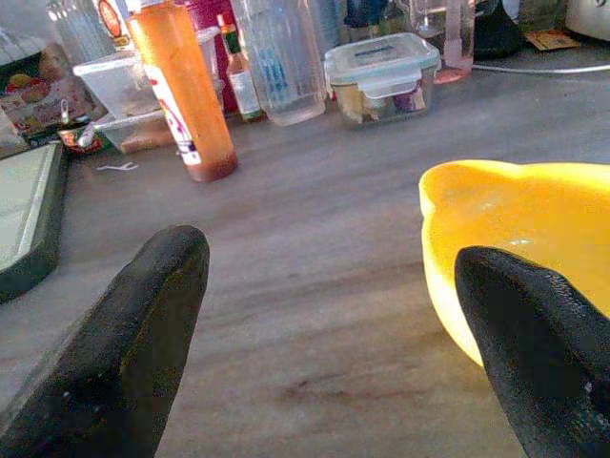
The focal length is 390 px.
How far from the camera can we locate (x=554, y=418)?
0.066 metres

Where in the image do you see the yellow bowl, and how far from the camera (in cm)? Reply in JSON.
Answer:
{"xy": [515, 239], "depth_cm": 19.0}

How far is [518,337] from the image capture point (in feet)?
0.247

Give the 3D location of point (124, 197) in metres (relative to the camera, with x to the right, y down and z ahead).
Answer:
(-0.188, -0.031, 0.393)

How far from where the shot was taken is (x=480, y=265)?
3.55 inches

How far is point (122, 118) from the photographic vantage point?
1.620 feet

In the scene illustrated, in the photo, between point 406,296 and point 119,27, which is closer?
point 406,296

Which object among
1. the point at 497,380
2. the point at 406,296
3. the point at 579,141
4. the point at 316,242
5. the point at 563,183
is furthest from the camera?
the point at 579,141

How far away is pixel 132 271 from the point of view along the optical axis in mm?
76

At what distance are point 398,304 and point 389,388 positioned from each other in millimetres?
48

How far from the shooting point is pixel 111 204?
38.6 centimetres

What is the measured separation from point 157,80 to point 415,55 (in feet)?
0.779

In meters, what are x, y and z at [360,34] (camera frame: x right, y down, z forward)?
(0.075, -0.287, 0.574)

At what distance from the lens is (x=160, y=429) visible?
7.4 centimetres

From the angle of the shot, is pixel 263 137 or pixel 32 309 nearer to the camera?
pixel 32 309

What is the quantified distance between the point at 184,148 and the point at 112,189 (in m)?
0.115

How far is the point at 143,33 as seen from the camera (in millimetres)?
309

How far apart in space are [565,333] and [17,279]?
33.7 centimetres
